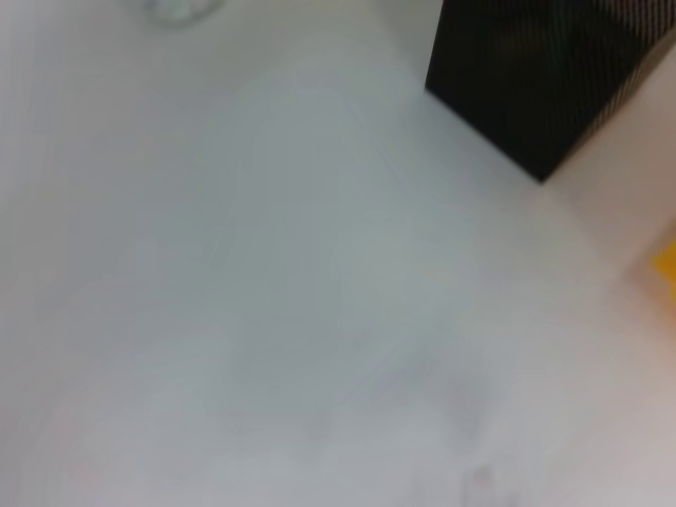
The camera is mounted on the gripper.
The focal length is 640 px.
Give the depth of the pen holder located at [544, 74] relative to the camera. Answer in inches.
Depth: 8.7 inches.
How far off is the point at [564, 74] from whoever took this picture (inches)?
It's about 8.3 inches away.
What's the camera-distance offset of the point at [176, 29] beyond the point at [556, 477] (inches)?
About 2.4 inches.
Looking at this photo, what's the depth of the point at [377, 36] (inches)?
I'd estimate 12.3 inches.
The point at [34, 72] — depth (inches)?
It's about 12.1 inches away.
Any idea how far the point at [377, 36] is from the pen holder located at [544, 74] (inches)?
About 4.5 inches apart.
What distance separates the point at [481, 376] from the camera (inches)?
10.4 inches.
